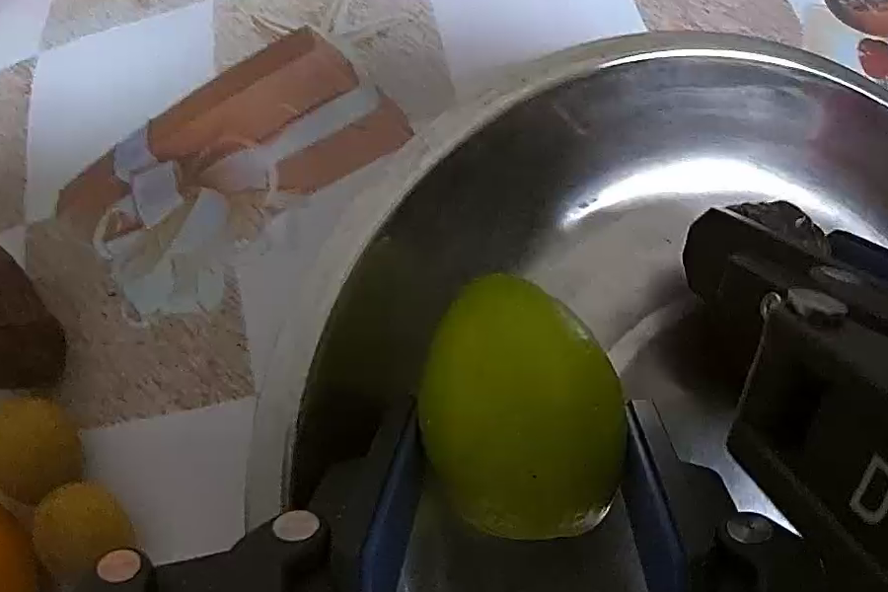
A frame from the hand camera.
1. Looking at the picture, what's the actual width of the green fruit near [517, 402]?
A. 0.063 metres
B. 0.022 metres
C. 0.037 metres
C. 0.037 metres
